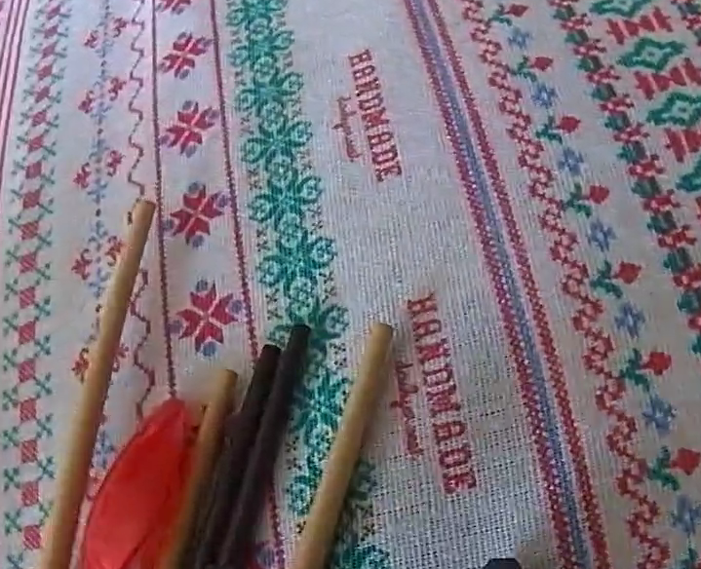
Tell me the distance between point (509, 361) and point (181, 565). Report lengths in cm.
7.9
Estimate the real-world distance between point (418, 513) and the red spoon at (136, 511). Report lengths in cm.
6.0
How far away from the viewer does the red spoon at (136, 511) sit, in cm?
14.1
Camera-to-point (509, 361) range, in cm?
13.5
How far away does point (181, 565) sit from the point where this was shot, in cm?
13.8
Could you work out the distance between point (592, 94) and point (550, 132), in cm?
1.4
